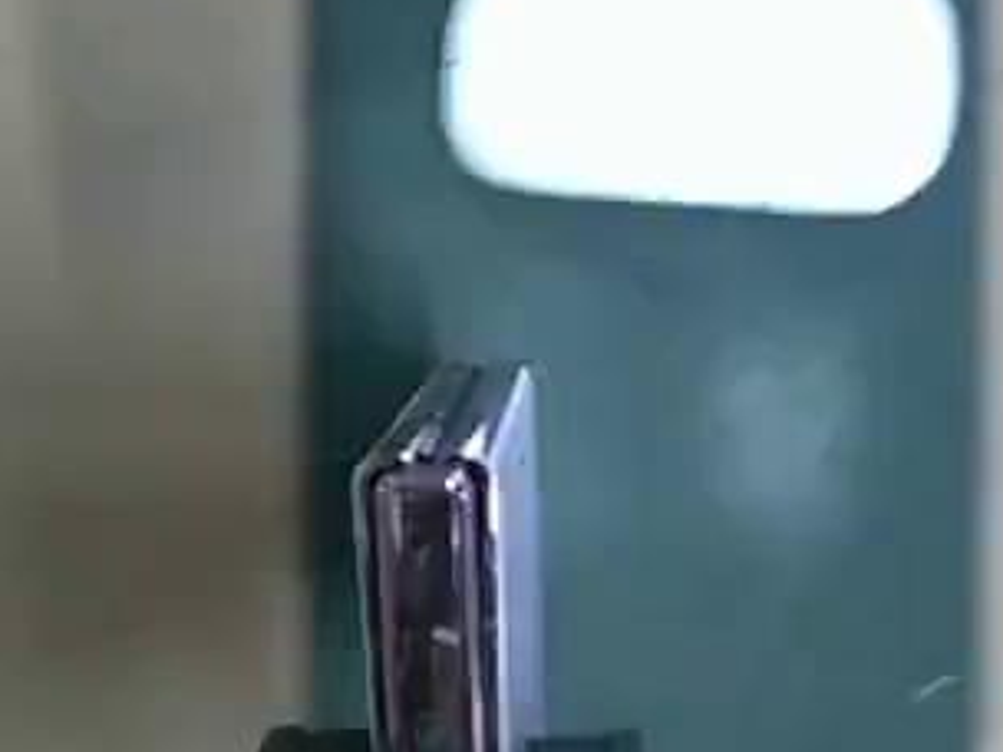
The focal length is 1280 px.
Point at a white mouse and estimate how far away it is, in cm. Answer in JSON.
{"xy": [701, 70], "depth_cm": 28.0}
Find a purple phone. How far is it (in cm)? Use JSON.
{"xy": [447, 651], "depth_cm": 12.1}
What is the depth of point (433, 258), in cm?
29.3
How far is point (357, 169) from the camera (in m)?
0.290
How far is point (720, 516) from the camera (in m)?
0.303
